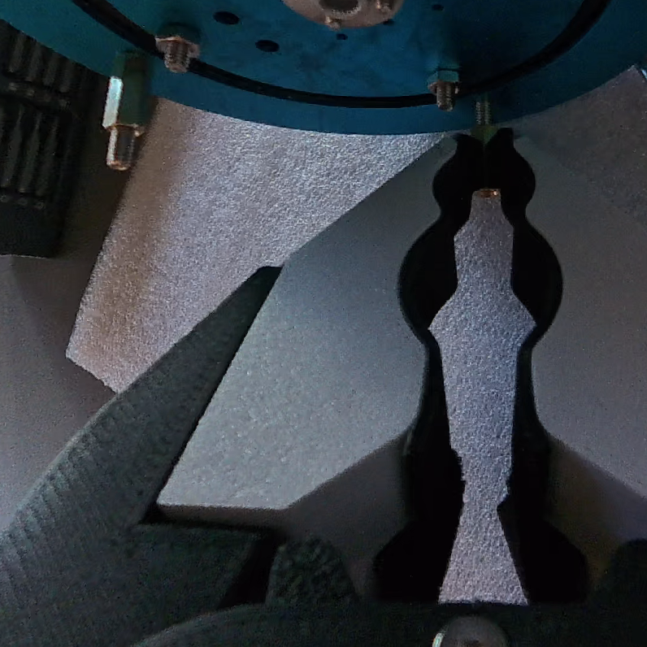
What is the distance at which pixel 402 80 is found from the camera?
0.390ft

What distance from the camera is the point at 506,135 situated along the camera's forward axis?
0.121 meters

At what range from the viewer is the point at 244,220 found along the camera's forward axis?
0.196m

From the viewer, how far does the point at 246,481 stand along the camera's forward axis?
2.98 inches

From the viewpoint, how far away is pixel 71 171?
0.255 m
